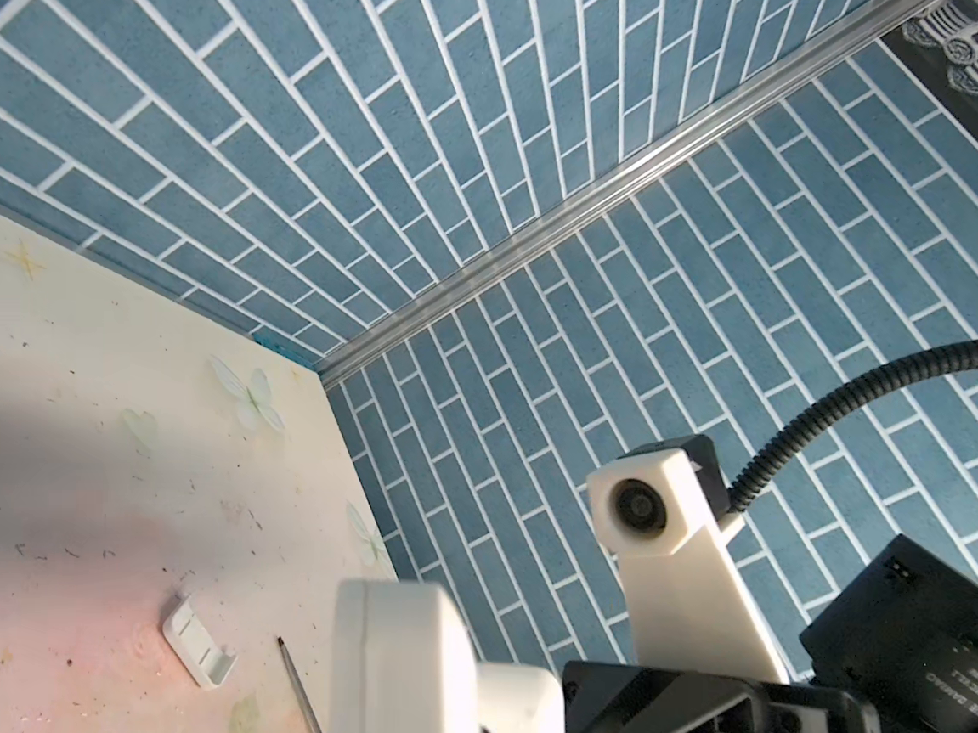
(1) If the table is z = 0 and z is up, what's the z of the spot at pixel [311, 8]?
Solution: Its height is 0.258 m.
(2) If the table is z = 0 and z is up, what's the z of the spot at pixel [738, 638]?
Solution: Its height is 0.302 m.
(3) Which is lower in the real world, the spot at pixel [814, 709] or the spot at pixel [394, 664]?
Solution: The spot at pixel [394, 664] is lower.
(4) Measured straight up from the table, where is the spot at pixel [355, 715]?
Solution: It's 0.252 m up.
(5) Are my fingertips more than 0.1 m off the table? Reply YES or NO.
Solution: YES
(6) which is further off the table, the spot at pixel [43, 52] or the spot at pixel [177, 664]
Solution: The spot at pixel [43, 52] is higher.
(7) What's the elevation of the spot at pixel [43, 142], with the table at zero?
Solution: It's 0.047 m up.
